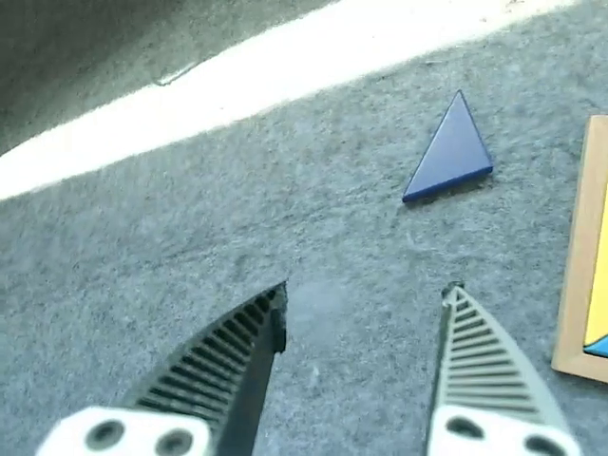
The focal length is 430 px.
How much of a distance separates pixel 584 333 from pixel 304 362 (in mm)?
136

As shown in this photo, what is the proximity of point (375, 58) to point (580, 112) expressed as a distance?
116 millimetres

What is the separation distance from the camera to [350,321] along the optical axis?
23.4 centimetres

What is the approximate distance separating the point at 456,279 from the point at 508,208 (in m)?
0.04

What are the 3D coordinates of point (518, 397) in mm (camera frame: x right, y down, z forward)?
(40, 31, 82)

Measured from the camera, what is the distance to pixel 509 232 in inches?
8.57

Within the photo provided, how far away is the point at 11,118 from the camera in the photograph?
0.35m

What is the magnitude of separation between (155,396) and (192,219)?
0.671 ft

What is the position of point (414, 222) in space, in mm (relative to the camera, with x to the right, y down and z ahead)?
(59, -5, 234)

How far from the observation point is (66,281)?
30.2 centimetres

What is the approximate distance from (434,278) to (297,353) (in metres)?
0.09

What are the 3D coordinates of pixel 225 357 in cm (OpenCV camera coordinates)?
(-1.8, 2.8, 9.7)

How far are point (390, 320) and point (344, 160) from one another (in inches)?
3.79

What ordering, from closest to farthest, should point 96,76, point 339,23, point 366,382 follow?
point 366,382 → point 339,23 → point 96,76

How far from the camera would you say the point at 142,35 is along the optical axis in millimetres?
325

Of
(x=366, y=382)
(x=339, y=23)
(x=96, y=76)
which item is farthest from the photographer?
(x=96, y=76)

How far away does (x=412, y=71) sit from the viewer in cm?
25.3

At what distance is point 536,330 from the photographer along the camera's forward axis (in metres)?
0.20

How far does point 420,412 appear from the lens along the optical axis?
0.700 ft

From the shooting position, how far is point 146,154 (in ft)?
0.99

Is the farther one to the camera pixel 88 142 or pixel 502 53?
pixel 88 142

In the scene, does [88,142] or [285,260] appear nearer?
[285,260]
